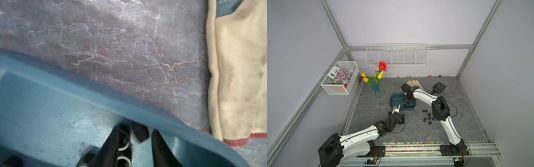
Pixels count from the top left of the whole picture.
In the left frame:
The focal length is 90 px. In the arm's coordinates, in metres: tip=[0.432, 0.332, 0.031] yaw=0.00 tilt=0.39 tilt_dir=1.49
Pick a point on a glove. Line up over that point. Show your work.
Glove: pixel (238, 72)
Where the gripper would land: (134, 132)
Gap right in the picture: about 0.104 m
Gap up in the picture: about 0.060 m
Picture right, in the arm's axes = (cos(yaw), sin(yaw)) = (cos(0.00), sin(0.00)) = (1.000, 0.000)
Picture up, in the arm's axes = (-sin(yaw), cos(yaw)) = (0.000, 1.000)
Move = gap right * picture right + gap up * picture up = 0.104 * (1.000, 0.000) + 0.060 * (0.000, 1.000) = (0.104, 0.060) m
Goal = tip + move = (0.432, 0.332) + (0.104, 0.060) = (0.536, 0.392) m
Distance to move = sqrt(0.104^2 + 0.060^2) = 0.120 m
Already lined up (within 0.02 m)? 0.120 >= 0.02, so no
